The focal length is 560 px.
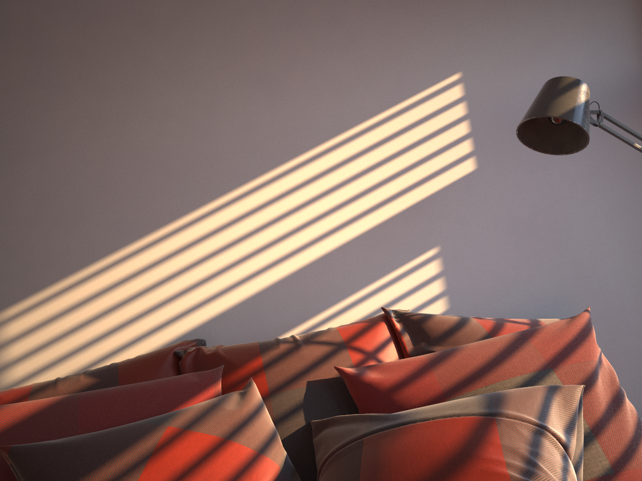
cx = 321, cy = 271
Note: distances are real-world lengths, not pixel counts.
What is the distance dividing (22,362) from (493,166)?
1.79 m

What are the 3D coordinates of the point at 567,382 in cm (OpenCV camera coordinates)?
(60, 27, 135)

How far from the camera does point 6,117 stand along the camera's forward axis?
188 cm

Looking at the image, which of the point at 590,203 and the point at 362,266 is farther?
the point at 590,203

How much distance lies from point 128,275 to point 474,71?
1477mm

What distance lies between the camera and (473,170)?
208 centimetres

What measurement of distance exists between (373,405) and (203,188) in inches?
38.7

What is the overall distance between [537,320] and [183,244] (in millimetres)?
1228

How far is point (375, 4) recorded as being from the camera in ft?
6.82

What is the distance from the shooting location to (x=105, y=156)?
191 centimetres

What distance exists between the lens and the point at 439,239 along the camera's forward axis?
204 centimetres

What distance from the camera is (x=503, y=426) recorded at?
1094mm

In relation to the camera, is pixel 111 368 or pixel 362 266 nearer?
pixel 111 368

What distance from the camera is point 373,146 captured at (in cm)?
203

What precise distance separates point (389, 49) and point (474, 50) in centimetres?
33

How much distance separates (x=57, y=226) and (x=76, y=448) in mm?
969

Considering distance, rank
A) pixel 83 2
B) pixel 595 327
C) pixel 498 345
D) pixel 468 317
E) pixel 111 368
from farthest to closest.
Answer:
1. pixel 595 327
2. pixel 83 2
3. pixel 468 317
4. pixel 111 368
5. pixel 498 345

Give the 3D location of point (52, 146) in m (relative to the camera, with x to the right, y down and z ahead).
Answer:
(-0.91, -0.42, 1.89)

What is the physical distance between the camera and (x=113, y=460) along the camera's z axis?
1.14 meters

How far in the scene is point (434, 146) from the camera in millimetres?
2065

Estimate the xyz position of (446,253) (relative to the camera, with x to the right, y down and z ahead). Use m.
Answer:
(0.46, -0.06, 2.04)

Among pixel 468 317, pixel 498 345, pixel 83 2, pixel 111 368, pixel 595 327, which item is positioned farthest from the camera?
pixel 595 327

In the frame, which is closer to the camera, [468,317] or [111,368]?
[111,368]
